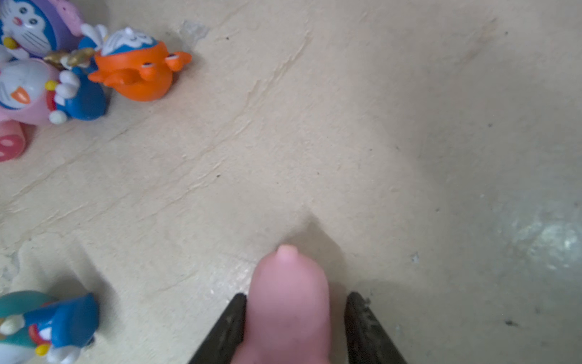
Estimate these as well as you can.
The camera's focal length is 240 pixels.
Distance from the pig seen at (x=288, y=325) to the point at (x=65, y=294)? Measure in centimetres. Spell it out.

twelve centimetres

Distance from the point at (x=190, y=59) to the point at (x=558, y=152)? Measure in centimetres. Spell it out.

sixteen centimetres

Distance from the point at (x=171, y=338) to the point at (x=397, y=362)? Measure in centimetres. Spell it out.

ten centimetres

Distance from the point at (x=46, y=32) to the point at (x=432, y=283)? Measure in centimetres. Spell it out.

twenty centimetres

